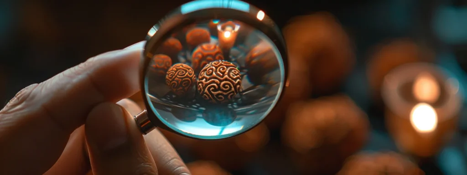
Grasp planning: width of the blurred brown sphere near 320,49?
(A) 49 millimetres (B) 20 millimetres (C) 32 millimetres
A
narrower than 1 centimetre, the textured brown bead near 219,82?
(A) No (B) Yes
A
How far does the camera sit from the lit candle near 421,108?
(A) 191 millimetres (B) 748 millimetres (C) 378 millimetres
C
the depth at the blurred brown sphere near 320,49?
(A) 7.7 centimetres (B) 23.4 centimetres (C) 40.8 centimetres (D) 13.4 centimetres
C
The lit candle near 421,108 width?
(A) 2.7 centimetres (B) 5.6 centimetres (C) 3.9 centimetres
B
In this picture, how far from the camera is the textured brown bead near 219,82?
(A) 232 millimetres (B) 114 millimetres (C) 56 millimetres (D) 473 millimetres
A
